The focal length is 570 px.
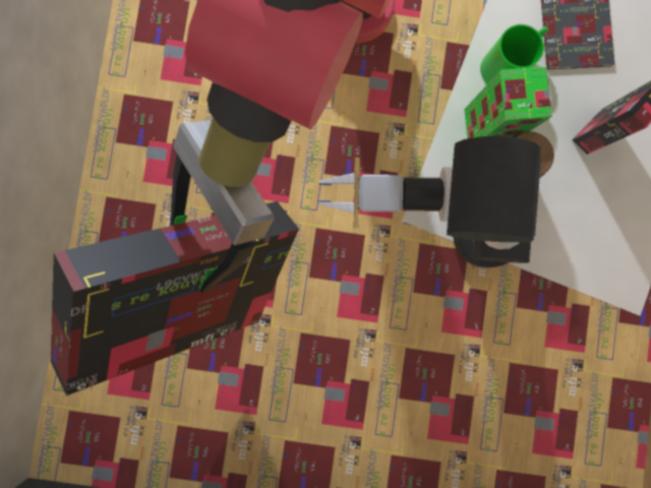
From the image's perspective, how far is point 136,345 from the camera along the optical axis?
0.684m

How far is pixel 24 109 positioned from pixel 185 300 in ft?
1.145

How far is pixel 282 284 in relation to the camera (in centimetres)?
97.3

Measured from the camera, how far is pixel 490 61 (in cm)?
95.3

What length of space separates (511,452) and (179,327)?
61.0 cm

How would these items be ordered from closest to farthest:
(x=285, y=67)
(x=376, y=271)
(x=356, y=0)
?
(x=285, y=67) < (x=356, y=0) < (x=376, y=271)

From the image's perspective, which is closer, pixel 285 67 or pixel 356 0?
pixel 285 67

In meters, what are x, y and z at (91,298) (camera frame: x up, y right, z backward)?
(-0.054, -0.232, -0.566)

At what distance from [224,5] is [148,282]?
0.313 metres

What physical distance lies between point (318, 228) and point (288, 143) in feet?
0.509

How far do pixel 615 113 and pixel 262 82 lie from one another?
2.243 ft

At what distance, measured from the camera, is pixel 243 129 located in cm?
46.4

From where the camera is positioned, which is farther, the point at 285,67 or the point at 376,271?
the point at 376,271

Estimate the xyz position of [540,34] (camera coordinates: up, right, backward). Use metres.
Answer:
(0.339, 0.347, -0.926)

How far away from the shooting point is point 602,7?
1.013 meters

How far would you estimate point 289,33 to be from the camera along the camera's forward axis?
399 millimetres

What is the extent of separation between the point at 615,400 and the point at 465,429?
265mm

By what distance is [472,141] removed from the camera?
1.844 feet

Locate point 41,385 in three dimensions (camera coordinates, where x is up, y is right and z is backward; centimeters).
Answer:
(-23.1, -46.4, -93.4)

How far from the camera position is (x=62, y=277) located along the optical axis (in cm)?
55.9

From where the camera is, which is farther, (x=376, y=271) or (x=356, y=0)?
(x=376, y=271)

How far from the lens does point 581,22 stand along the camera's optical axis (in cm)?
101.0

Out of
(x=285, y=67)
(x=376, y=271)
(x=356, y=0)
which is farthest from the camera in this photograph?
(x=376, y=271)
